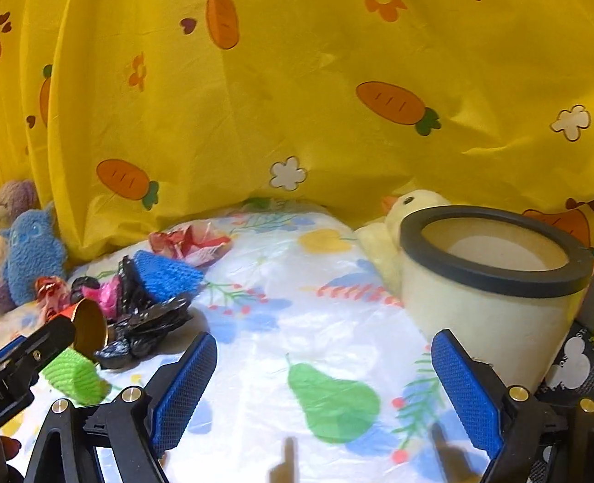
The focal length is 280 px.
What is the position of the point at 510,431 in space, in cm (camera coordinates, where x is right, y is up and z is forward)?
(5.4, -4.9, 4.5)

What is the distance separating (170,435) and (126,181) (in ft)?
1.956

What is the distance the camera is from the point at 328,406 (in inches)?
7.19

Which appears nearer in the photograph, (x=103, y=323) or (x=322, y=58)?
(x=103, y=323)

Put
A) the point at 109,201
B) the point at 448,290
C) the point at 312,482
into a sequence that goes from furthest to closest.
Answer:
the point at 109,201 → the point at 448,290 → the point at 312,482

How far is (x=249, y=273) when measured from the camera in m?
0.378

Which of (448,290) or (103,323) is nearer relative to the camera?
(448,290)

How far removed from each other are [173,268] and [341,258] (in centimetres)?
22.9

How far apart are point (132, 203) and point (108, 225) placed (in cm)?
7.5

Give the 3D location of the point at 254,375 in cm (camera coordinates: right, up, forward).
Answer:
(-3.8, -11.3, 22.2)

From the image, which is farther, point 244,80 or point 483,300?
point 244,80

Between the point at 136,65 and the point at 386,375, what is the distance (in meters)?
0.646

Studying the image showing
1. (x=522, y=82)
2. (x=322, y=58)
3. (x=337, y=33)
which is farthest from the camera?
(x=322, y=58)

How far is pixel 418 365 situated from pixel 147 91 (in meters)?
0.589

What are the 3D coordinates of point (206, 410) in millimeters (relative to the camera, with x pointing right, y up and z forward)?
(-77, -134, 192)

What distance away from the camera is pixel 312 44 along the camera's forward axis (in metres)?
0.453

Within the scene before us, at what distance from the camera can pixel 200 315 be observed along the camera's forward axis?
31.2 centimetres

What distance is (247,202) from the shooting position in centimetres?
56.1

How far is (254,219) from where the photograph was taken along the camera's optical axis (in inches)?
20.72

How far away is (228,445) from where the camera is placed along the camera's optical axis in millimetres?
161

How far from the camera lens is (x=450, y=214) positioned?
32.4cm

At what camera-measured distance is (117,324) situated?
0.257 metres

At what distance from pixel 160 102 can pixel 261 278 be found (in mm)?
358
